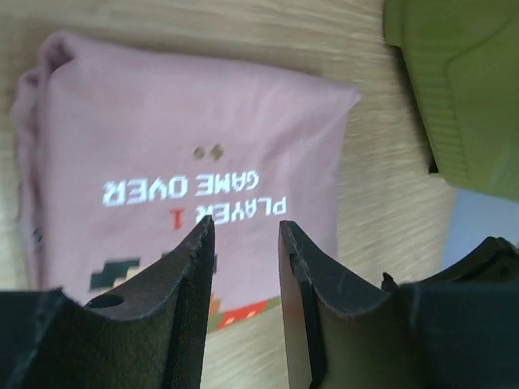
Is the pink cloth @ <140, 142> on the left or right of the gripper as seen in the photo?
Left
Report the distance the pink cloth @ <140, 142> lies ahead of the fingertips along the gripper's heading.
~3.3 inches
